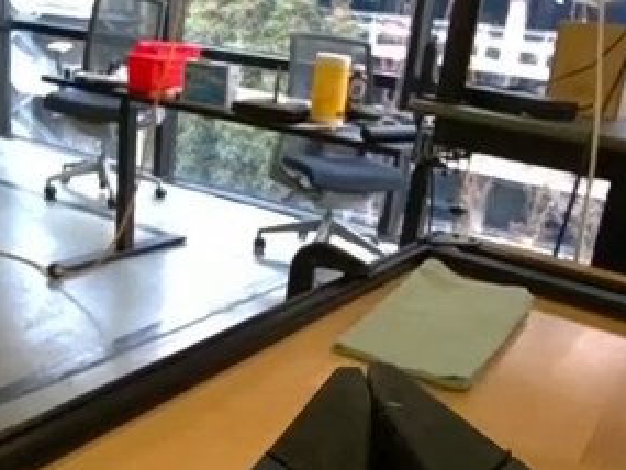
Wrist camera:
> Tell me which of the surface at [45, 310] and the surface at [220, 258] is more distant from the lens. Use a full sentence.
Between the surface at [45, 310] and the surface at [220, 258], the more distant from the lens is the surface at [220, 258].
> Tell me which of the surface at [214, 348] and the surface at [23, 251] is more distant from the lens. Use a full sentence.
Between the surface at [214, 348] and the surface at [23, 251], the more distant from the lens is the surface at [23, 251].
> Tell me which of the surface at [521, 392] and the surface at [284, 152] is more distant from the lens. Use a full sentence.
Between the surface at [521, 392] and the surface at [284, 152], the more distant from the lens is the surface at [284, 152].
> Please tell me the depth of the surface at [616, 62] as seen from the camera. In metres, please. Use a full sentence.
The range from the camera to the surface at [616, 62] is 1.19m.
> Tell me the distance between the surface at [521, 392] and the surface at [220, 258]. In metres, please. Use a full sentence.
The estimated distance from the surface at [220, 258] to the surface at [521, 392] is 2.28m.
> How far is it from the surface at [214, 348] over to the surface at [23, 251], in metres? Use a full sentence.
In the real scene, the surface at [214, 348] and the surface at [23, 251] are separated by 2.30m, point to point.
